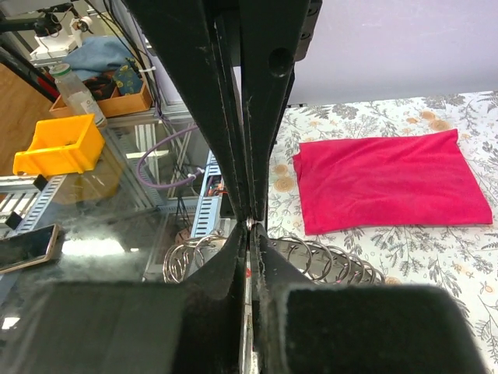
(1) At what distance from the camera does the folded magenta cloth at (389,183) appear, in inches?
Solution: It's roughly 20.7 inches from the lens.
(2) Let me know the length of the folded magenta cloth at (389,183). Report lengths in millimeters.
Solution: close to 298 millimeters
